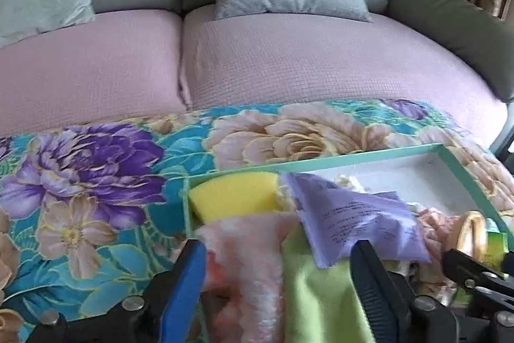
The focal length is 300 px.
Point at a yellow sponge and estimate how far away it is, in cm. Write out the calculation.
Position in the image: (234, 193)
Opposite edges: (191, 203), (277, 188)
Apparent size = √((277 − 191)² + (203 − 188)²) = 87 px
True size ≈ 6.9 cm
Depth = focal length × true size / apparent size = 300 × 6.9 / 87 = 23.8 cm
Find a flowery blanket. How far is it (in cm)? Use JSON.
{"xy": [36, 225], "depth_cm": 20.9}
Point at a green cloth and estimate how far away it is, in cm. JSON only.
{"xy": [321, 317], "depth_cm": 14.7}
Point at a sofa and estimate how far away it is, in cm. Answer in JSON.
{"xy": [278, 70], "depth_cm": 46.0}
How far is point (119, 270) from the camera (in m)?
0.202
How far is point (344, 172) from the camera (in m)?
0.289
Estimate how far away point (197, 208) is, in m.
0.219
